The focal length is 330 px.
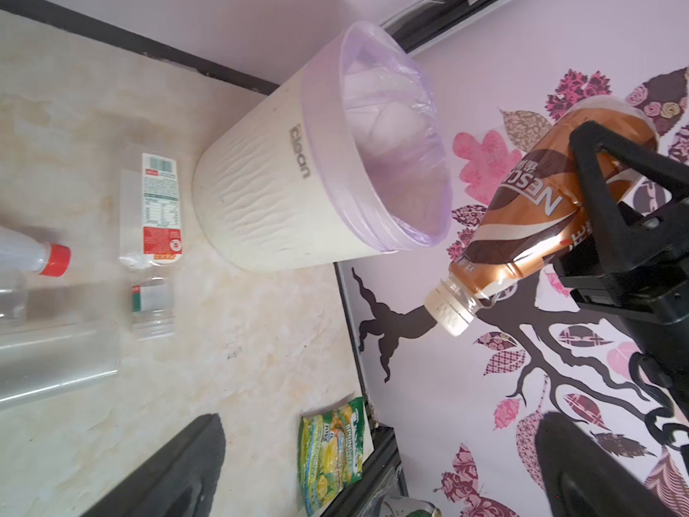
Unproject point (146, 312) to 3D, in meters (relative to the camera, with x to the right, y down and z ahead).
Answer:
(-0.218, 0.055, 0.401)

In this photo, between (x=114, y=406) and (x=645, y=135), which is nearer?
(x=645, y=135)

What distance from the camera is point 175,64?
532mm

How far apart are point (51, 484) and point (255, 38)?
60.6cm

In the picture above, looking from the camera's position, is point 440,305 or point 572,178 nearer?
point 572,178

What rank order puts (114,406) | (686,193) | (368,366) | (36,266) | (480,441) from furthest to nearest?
1. (368,366)
2. (480,441)
3. (114,406)
4. (36,266)
5. (686,193)

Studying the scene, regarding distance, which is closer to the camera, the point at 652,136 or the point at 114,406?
the point at 652,136

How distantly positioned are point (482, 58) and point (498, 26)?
0.049 meters

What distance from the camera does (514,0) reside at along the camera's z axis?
20.17 inches

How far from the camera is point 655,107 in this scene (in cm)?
42.2

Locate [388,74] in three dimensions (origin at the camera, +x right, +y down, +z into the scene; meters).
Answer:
(0.065, -0.246, 0.462)

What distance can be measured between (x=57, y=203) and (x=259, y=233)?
0.205m

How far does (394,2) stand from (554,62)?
0.288 metres

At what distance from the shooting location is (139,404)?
415mm

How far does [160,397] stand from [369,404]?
0.482 m

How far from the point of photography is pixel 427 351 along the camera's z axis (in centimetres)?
69.4

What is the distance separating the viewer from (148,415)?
1.378 feet

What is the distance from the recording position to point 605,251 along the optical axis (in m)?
0.165

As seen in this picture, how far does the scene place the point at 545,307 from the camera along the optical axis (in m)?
0.543

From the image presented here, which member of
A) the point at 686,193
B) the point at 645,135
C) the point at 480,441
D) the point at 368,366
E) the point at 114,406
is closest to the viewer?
the point at 686,193

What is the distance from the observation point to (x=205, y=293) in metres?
0.495

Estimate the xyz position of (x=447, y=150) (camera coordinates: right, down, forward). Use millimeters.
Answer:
(198, -191, 609)

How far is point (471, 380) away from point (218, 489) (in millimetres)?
452
